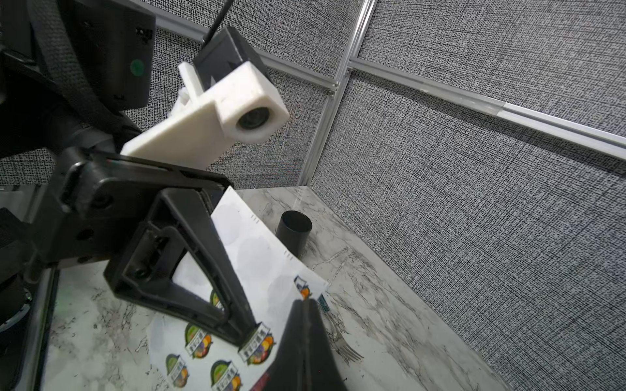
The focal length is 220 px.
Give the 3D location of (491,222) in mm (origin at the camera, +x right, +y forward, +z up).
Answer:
(455, 532, -74)

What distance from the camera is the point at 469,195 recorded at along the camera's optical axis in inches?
22.30

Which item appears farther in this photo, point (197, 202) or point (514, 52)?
point (514, 52)

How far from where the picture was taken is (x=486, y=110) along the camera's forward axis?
0.494 metres

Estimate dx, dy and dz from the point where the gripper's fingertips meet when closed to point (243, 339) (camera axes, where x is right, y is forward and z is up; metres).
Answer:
(-0.030, 0.010, -0.016)

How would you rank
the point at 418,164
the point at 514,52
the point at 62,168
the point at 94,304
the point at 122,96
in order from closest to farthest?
the point at 62,168, the point at 122,96, the point at 94,304, the point at 514,52, the point at 418,164

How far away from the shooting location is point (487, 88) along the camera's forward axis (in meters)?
0.532

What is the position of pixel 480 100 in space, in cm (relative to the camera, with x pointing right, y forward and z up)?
(40.4, 50.3, 19.2)

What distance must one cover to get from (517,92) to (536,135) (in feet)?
0.320

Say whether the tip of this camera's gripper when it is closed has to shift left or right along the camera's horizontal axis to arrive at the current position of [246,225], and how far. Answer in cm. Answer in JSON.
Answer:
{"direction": "left", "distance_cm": 3.2}

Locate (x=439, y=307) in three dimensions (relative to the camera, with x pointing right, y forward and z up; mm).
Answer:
(379, 616, -309)

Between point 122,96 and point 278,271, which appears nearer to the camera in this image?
point 278,271

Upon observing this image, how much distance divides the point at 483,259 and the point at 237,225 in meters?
0.659

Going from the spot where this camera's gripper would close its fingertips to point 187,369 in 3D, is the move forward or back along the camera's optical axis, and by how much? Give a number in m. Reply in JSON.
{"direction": "forward", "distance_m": 0.021}

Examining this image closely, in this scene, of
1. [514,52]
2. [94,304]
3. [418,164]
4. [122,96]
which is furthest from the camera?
[418,164]

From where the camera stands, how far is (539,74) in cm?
46.4

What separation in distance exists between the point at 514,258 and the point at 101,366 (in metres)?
0.789

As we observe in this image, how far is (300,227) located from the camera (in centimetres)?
58.1

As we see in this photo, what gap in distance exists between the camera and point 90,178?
0.091m

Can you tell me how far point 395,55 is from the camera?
70.5 centimetres

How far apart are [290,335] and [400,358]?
0.511 m

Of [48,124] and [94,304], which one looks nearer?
[48,124]

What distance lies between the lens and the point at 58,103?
5.56 inches

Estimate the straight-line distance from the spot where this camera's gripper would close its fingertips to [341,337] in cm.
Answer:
42.6

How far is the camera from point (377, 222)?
0.765 metres

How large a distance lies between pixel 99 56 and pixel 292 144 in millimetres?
770

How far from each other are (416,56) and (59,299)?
94.7 cm
